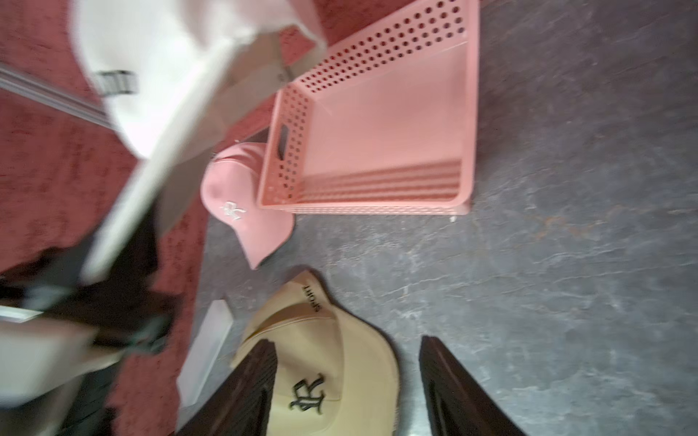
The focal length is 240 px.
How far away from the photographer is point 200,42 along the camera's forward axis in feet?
0.401

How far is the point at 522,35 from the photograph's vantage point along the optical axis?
309 millimetres

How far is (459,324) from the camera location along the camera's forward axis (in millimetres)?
285

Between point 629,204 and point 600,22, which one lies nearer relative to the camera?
point 629,204

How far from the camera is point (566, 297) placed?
0.777 ft

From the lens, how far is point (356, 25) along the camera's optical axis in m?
0.408

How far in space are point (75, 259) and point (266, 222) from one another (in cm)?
33.9

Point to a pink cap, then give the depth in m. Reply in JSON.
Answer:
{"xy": [242, 204], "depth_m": 0.480}

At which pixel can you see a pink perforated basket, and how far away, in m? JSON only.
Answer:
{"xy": [288, 151], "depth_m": 0.470}

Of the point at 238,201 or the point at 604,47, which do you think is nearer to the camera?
the point at 604,47

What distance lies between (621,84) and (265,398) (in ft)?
1.278

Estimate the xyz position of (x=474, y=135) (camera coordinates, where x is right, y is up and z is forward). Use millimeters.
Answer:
(127, 71, 239)

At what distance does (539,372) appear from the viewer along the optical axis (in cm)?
23.7

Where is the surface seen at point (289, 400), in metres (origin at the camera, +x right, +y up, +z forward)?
(-0.069, -0.218, 0.305)

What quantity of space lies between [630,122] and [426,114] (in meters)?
0.204

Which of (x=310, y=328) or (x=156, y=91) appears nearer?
(x=156, y=91)

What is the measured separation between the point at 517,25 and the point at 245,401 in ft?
1.465

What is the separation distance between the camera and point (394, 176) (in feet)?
1.208

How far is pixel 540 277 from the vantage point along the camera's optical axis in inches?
9.89
